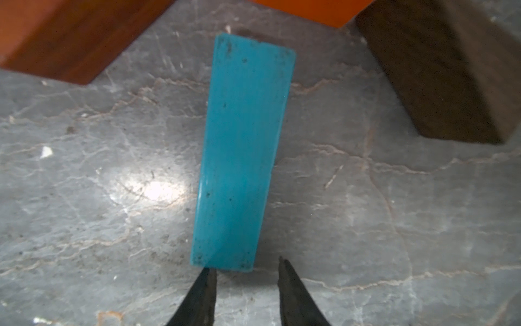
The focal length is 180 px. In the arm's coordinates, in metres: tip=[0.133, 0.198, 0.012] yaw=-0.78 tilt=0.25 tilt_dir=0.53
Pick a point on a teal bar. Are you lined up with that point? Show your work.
Teal bar: pixel (242, 152)
Going straight down, the gripper lands at: (251, 257)
Error right in the image ≈ -0.005 m
Error up in the image ≈ 0.059 m
Image right, in the arm's axes = (cos(yaw), sin(yaw)) = (cos(-0.78), sin(-0.78)) = (0.711, -0.703)
Image up, in the arm's axes = (-sin(yaw), cos(yaw)) = (0.703, 0.711)
Move = error right * image right + error up * image up = -0.005 * (0.711, -0.703) + 0.059 * (0.703, 0.711) = (0.038, 0.045) m
Goal = tip + move = (0.133, 0.198) + (0.038, 0.045) = (0.171, 0.243) m
Distance to move = sqrt(0.038^2 + 0.045^2) = 0.059 m
Lined up (within 0.02 m)? 0.059 >= 0.02, so no
